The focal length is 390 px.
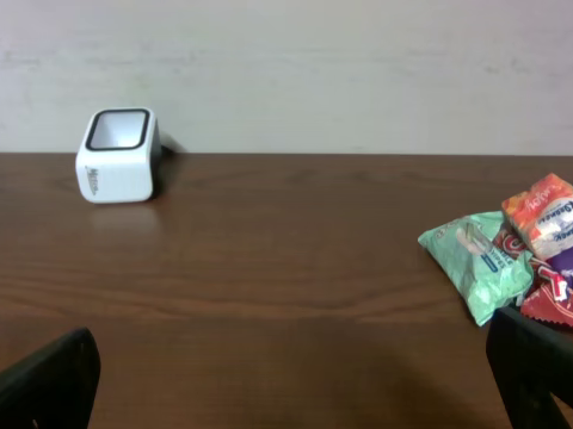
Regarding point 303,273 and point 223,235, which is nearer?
point 303,273

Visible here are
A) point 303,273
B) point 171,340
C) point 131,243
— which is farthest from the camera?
point 131,243

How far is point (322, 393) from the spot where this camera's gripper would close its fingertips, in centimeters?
19.2

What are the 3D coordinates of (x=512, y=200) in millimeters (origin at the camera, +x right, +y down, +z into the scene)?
(211, -13, 361)

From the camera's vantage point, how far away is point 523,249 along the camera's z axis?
1.071ft

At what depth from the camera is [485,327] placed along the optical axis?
315 mm

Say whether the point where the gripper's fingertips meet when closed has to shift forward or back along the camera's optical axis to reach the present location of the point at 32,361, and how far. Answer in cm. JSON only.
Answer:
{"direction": "back", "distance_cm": 2.0}

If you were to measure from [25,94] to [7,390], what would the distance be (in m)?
0.65

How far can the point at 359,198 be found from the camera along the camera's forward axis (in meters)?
0.50

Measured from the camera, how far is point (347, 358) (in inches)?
11.37

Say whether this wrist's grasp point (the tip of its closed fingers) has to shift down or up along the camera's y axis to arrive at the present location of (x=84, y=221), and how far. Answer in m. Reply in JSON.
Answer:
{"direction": "up", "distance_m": 0.027}

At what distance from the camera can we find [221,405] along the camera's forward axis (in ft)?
0.84

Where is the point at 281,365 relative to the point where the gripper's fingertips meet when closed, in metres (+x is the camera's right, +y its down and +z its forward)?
(-0.003, 0.076, 0.188)

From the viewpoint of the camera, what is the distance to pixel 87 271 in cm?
37.2

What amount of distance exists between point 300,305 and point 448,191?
290 mm

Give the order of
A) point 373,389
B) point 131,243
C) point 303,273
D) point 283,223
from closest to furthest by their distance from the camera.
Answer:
point 373,389
point 303,273
point 131,243
point 283,223

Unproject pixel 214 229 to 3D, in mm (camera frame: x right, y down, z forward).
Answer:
(-81, 17, 434)

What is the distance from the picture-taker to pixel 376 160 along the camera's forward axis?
23.45 inches

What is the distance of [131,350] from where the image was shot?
0.29 meters

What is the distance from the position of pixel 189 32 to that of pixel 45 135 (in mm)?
291

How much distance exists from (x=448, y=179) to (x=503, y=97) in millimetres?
154

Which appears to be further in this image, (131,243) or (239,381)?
(131,243)

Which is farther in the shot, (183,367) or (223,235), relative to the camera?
(223,235)

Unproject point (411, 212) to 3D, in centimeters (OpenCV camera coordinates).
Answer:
(15.0, -0.2, 46.8)

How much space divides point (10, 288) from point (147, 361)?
0.17m

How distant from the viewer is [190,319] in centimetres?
32.0

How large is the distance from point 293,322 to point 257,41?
395mm
